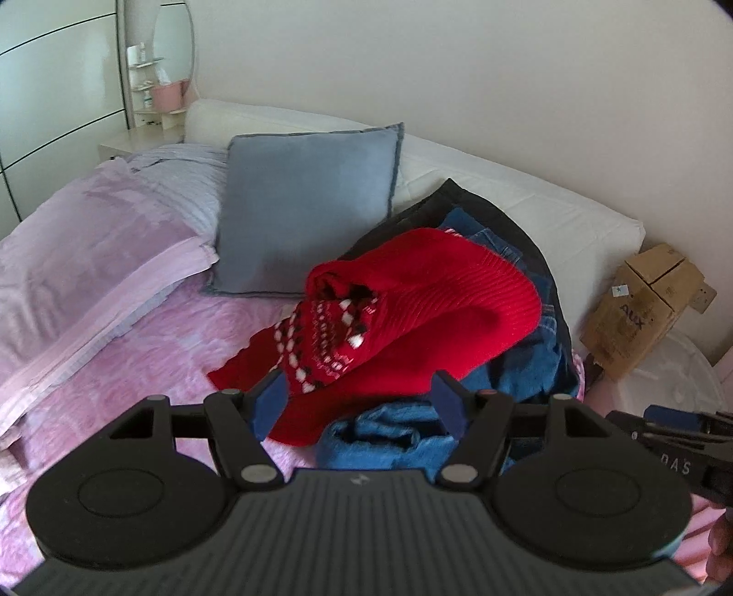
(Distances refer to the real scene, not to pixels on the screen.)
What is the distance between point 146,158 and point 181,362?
0.81m

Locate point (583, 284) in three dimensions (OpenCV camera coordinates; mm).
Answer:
(466, -22, 601)

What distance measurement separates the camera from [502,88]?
0.66 metres

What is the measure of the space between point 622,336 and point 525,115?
1.783ft

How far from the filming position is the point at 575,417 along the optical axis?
0.08 m

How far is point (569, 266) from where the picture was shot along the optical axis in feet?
1.98

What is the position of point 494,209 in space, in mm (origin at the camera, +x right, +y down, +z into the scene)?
(270, -171, 635)

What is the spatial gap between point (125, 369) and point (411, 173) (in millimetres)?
740

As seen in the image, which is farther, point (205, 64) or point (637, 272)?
point (205, 64)

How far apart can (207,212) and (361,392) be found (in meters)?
0.56

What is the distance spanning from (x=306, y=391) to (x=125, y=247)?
0.46 meters

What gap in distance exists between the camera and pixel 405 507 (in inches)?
2.03

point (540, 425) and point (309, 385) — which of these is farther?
point (309, 385)

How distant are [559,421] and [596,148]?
818 mm

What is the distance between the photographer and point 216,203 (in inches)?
29.30

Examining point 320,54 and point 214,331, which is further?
point 320,54

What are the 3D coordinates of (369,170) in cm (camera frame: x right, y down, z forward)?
(1.9, -25.9, 68.0)

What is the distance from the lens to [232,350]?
0.62 metres

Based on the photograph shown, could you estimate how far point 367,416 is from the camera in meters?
0.38

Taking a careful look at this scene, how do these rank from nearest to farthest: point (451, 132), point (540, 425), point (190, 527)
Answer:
point (190, 527) < point (540, 425) < point (451, 132)

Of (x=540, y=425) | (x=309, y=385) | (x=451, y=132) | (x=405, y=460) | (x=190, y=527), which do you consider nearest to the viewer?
(x=190, y=527)

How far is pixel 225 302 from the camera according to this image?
2.332 feet

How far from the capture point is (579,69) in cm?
52.2
